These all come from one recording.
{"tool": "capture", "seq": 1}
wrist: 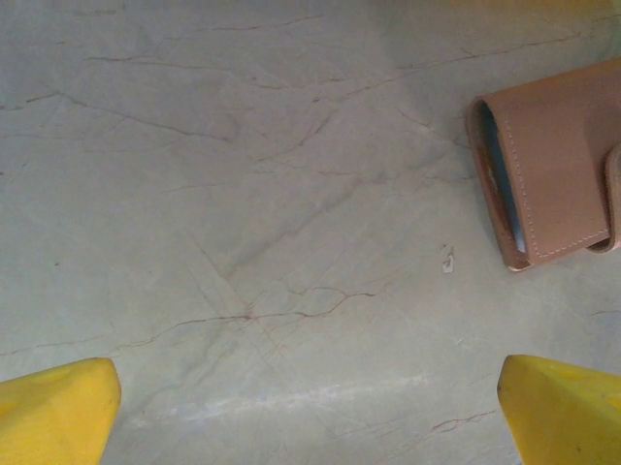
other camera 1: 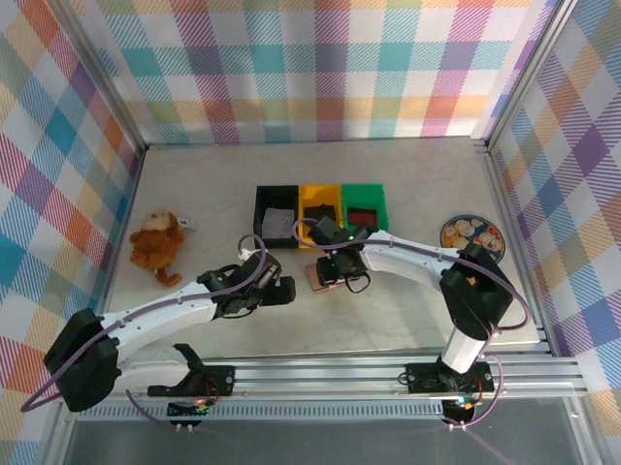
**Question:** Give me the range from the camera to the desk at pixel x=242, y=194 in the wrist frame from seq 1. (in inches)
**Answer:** 5.7 in

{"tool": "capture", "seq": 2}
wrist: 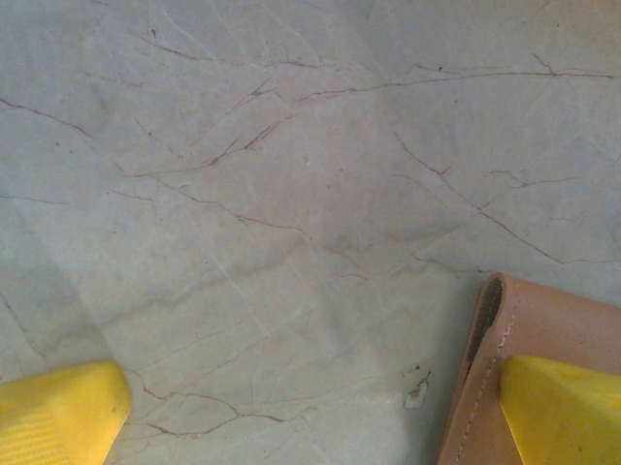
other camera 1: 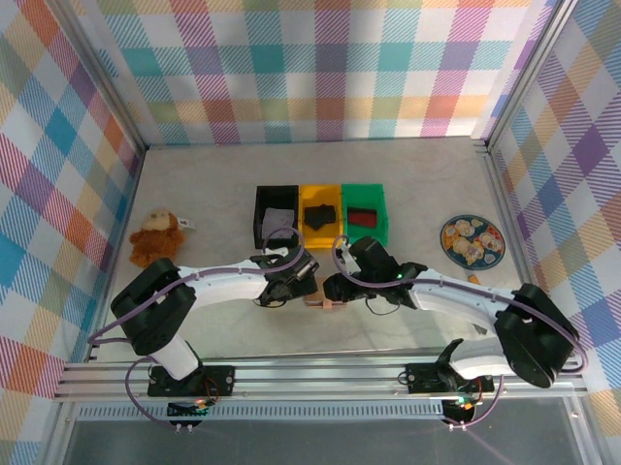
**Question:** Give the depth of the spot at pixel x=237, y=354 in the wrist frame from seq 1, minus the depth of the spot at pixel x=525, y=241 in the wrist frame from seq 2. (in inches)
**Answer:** 1.6 in

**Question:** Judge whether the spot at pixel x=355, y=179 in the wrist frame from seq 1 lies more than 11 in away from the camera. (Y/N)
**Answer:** N

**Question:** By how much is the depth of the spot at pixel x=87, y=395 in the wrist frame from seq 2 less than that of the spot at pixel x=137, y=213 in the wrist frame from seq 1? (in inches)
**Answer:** 2.2 in

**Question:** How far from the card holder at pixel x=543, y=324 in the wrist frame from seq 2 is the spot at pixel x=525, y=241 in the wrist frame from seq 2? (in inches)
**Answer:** 0.9 in

